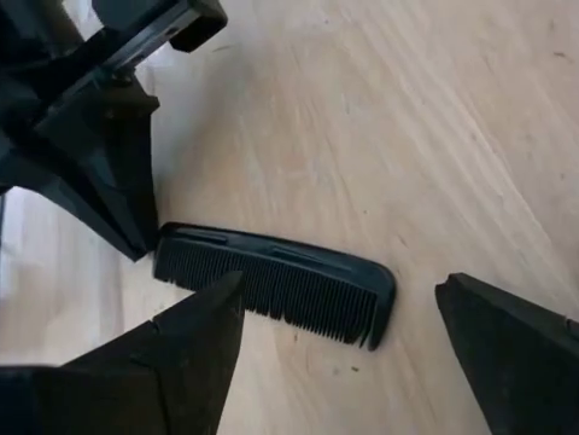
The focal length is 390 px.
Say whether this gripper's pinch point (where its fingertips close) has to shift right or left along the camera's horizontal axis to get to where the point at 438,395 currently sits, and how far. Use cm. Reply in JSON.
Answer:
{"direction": "right", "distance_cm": 2.6}

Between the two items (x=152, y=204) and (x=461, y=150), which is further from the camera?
(x=152, y=204)

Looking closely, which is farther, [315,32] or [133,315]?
[133,315]

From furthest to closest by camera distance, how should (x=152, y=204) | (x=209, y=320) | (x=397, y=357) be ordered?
(x=152, y=204) > (x=397, y=357) > (x=209, y=320)

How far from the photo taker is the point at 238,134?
0.181 meters

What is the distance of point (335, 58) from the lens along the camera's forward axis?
15.4 centimetres

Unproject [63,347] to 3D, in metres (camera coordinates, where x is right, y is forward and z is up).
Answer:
(-0.137, 0.241, -0.079)

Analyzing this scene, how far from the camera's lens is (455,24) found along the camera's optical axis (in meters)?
0.125

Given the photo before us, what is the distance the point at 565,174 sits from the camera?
9.6 centimetres

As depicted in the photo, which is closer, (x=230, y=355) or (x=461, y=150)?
(x=230, y=355)

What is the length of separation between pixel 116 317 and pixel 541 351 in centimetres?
20.1

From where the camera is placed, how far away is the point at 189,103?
0.213 meters

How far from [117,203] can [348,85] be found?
0.115 metres

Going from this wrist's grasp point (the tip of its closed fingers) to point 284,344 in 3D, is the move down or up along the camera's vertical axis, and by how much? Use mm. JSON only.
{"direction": "down", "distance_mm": 25}

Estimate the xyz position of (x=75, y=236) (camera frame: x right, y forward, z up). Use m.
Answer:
(-0.141, 0.263, -0.012)

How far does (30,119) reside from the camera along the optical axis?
6.92 inches

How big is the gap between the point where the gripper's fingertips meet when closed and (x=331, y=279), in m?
0.023

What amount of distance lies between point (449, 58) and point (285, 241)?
3.26 inches

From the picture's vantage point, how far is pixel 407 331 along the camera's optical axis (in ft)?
0.371

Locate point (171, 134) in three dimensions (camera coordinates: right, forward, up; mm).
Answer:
(-64, 216, 45)

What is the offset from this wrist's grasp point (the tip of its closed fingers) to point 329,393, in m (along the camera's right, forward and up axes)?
(-0.002, 0.016, -0.036)

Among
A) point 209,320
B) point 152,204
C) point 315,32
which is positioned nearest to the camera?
point 209,320

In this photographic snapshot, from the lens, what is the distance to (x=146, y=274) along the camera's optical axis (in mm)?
203

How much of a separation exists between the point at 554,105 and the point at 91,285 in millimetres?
242

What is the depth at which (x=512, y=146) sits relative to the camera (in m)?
0.106

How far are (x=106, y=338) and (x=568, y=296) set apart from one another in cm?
21.0

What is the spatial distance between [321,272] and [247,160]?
0.065 metres
